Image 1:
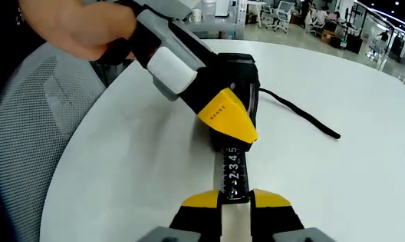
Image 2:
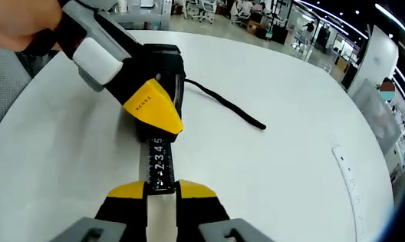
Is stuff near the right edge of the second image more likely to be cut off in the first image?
yes
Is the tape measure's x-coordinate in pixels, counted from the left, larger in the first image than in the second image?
yes
